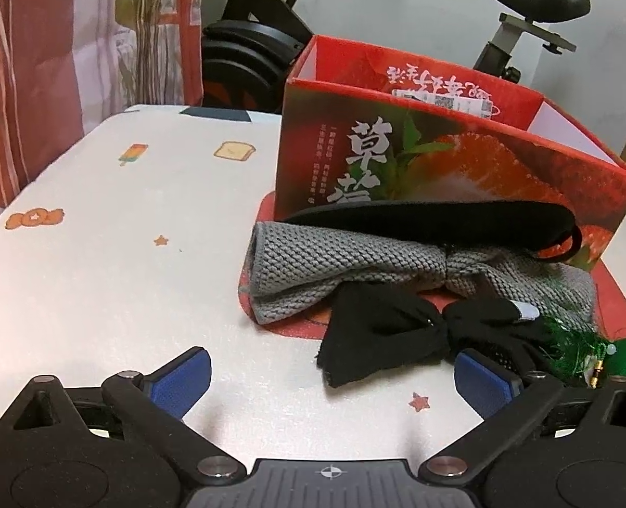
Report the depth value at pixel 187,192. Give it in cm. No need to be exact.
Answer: 34 cm
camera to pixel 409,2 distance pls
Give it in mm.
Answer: 906 mm
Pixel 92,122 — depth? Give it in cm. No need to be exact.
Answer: 42 cm
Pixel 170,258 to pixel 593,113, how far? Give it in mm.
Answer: 914 mm
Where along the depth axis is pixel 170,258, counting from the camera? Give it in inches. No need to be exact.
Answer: 11 in
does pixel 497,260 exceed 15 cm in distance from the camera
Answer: yes
